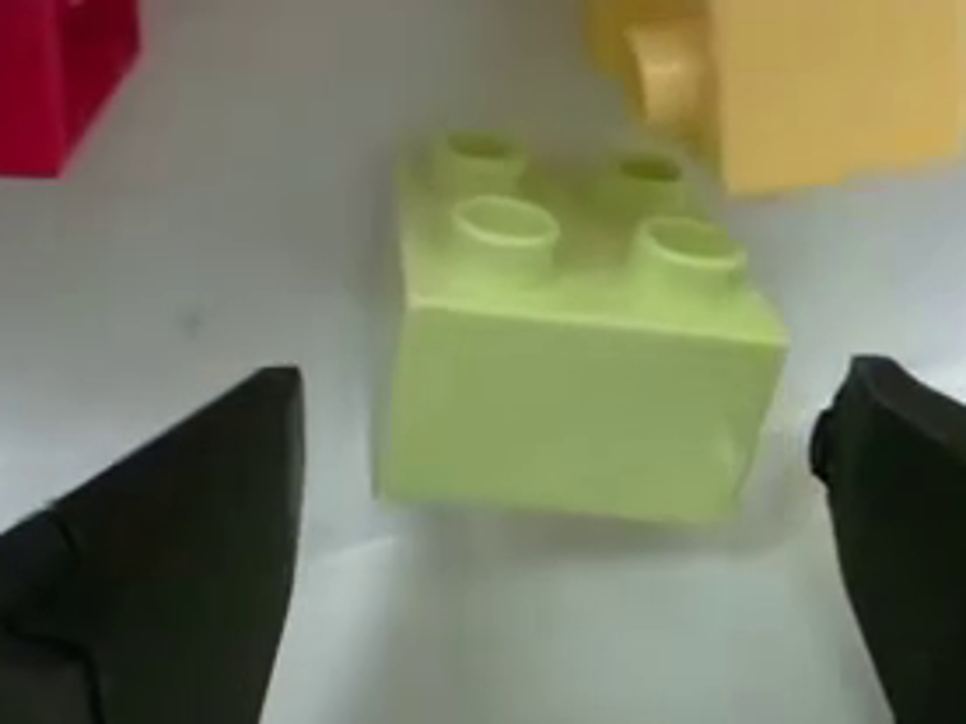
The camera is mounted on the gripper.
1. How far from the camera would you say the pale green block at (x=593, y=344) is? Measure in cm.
9.5 cm.
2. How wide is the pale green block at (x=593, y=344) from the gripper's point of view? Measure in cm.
3.2 cm.
